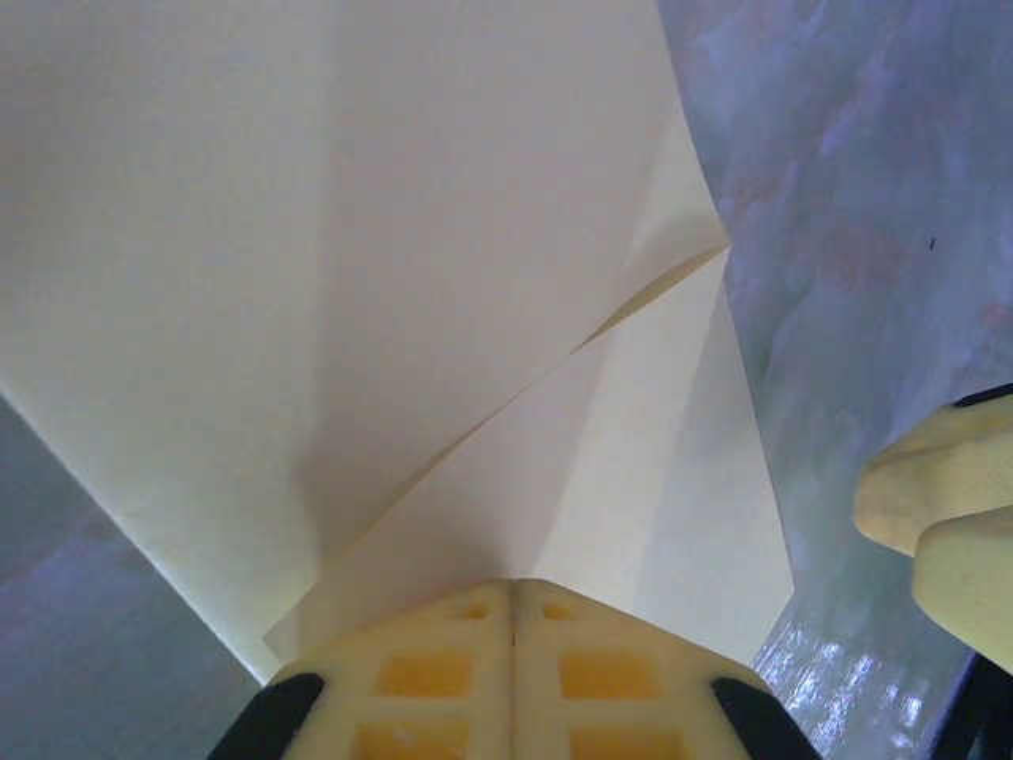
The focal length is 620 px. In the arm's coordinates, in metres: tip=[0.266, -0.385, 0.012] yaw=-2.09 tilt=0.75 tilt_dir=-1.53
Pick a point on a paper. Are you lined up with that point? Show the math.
Paper: at (575, 490)
Going straight down, the gripper lands at: (511, 572)
Error right in the picture ~ 0.012 m
Error up in the picture ~ 0.011 m
Picture right, in the arm's axes = (cos(yaw), sin(yaw)) = (cos(-2.09), sin(-2.09)) = (-0.496, -0.868)
Picture up, in the arm's axes = (-sin(yaw), cos(yaw)) = (0.868, -0.496)
Move = error right * picture right + error up * picture up = 0.012 * (-0.496, -0.868) + 0.011 * (0.868, -0.496) = (0.004, -0.016) m
New position = tip + move = (0.266, -0.385) + (0.004, -0.016) = (0.270, -0.401) m
Distance to move = sqrt(0.004**2 + (-0.016)**2) = 0.016 m
Lined up (within 0.02 m)? 0.016 < 0.02, so yes
